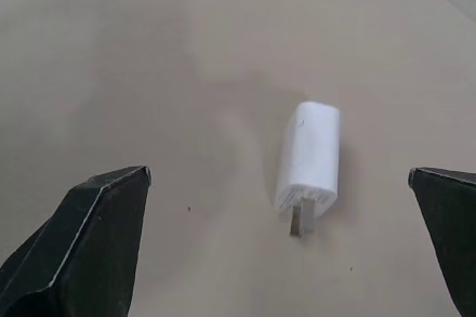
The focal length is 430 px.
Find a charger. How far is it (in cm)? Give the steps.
Position in the image: (309, 156)
Opposite edges: (299, 236), (320, 103)
Size in the image = √((320 - 299)² + (236 - 103)²) = 135 px
True size ≈ 7.1 cm
Distance from the camera = focal length × true size / size in the image = 430 × 7.1 / 135 = 22.6 cm
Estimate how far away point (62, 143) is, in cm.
21.8
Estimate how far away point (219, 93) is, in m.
0.256
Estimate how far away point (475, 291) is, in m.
0.078
